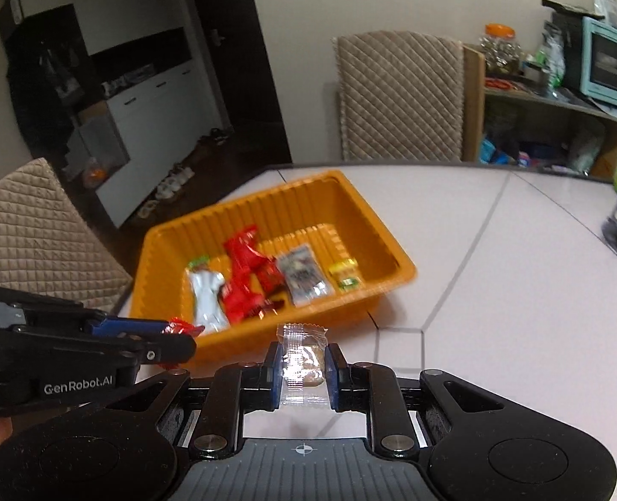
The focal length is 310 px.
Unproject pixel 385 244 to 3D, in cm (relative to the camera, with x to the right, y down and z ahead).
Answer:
(7.3, -0.6, 30.0)

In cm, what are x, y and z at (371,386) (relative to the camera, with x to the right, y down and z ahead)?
(1.8, 3.7, 8.1)

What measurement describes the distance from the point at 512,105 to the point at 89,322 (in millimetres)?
1487

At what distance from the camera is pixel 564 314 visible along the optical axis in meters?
0.27

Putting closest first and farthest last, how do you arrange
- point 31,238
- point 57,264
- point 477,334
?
point 477,334 < point 31,238 < point 57,264

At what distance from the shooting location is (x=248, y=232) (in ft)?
1.34

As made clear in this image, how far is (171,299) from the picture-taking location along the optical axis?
35.7 cm

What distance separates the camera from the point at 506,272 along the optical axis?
325 mm

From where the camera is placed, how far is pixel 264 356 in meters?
0.30

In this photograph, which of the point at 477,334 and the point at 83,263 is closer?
the point at 477,334

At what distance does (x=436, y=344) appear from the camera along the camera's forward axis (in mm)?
279

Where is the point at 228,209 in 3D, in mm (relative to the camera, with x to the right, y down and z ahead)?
(-103, -54, 401)

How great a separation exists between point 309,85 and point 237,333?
1.27 metres

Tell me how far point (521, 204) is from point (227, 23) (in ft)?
9.85

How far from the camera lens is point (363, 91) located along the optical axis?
98.8 cm

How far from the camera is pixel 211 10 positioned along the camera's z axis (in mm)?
2267

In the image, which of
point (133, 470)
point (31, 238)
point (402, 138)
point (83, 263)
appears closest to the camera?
point (133, 470)

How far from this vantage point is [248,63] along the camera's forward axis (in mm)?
2581

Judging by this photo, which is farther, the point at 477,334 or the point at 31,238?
the point at 31,238

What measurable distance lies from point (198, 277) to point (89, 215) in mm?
2116

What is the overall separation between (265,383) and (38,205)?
3.078 feet

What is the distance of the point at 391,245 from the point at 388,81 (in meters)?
0.89

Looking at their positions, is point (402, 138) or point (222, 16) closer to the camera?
point (402, 138)
